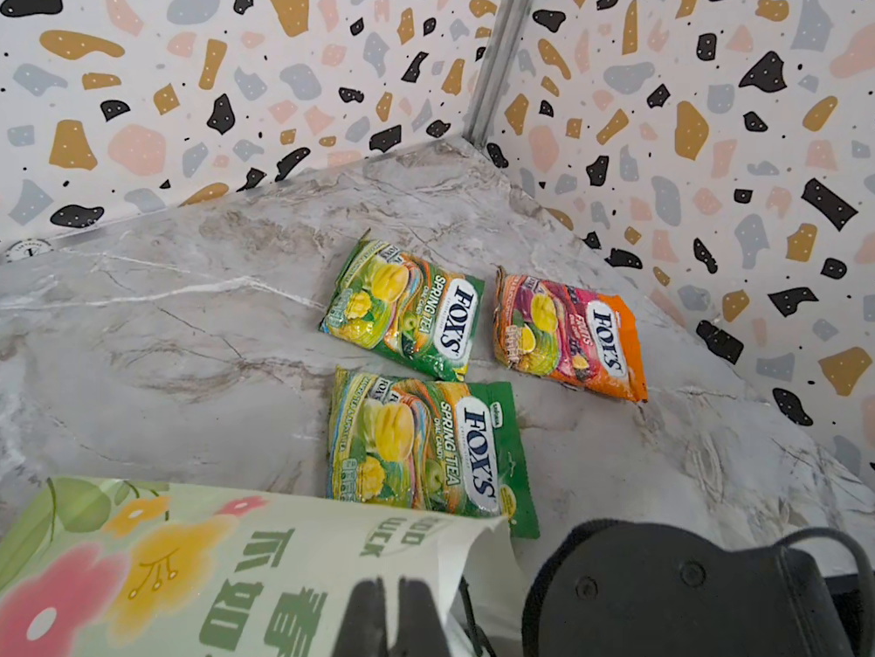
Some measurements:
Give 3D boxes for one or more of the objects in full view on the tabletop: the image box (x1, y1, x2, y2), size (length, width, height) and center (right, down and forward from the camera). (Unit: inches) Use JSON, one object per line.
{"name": "orange candy packet", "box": [495, 268, 647, 402], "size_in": [6.0, 4.0, 1.6], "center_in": [5.1, 0.3, 24.1]}

